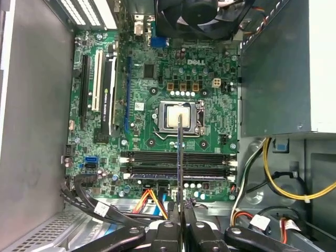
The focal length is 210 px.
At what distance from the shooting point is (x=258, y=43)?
263 mm

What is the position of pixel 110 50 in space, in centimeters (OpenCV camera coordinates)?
(-8.4, -11.5, 30.5)

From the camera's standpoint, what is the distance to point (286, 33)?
201 millimetres

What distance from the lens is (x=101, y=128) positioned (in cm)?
23.1

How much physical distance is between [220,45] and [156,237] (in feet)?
0.917

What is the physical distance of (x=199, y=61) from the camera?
310mm

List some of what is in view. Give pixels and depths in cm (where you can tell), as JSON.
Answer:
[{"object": "strip", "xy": [179, 158]}, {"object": "round black fan", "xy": [186, 12], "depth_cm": 21.5}]

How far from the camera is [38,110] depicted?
23.1 cm

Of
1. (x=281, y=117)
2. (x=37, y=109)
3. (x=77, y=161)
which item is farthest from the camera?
(x=77, y=161)

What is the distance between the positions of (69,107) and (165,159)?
159mm

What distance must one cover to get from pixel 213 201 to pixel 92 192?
17.1cm

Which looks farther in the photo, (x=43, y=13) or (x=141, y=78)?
(x=141, y=78)

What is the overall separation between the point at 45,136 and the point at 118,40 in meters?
0.143

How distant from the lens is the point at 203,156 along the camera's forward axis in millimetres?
295

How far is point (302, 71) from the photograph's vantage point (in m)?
0.176

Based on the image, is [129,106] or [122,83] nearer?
[122,83]

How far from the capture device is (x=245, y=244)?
0.100 metres

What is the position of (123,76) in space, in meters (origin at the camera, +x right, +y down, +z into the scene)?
(-0.055, -0.066, 0.263)
